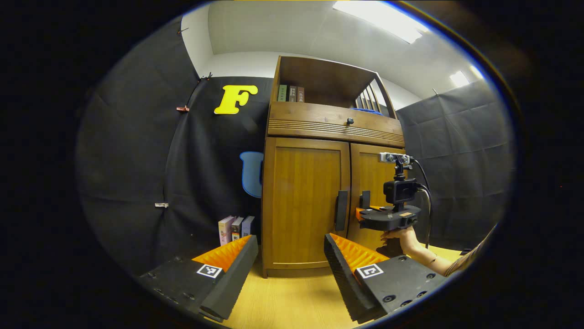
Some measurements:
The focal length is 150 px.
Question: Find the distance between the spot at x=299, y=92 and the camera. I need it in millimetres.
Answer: 766 mm

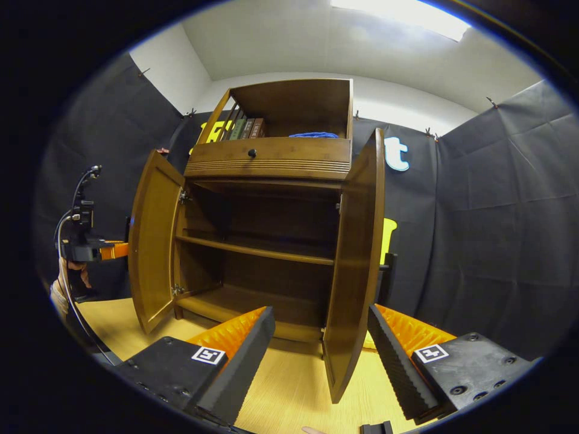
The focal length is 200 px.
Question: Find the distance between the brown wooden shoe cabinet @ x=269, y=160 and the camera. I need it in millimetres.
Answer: 553 mm

